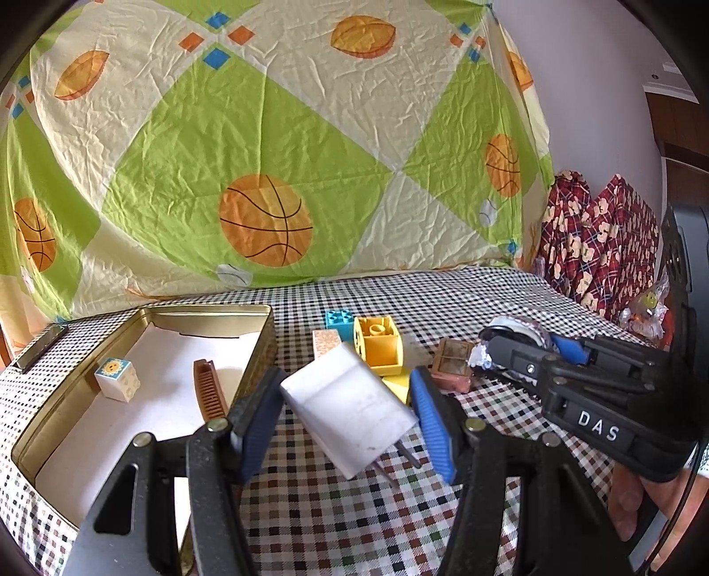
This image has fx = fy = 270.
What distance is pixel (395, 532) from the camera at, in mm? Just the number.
118
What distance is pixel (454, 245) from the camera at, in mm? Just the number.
543
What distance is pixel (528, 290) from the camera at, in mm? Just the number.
473
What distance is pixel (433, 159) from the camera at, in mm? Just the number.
457
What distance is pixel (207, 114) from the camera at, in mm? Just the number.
307
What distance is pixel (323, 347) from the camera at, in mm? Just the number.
243
